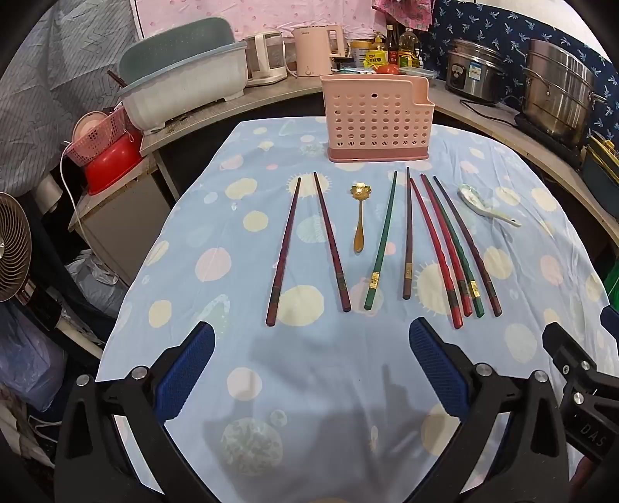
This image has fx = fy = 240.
- nearer to lens (the surface at (386, 55) / the surface at (180, 359)): The surface at (180, 359).
- lens-to-surface at (397, 335) distance: 7.5 inches.
- the surface at (328, 303) camera distance: 8.6 inches.
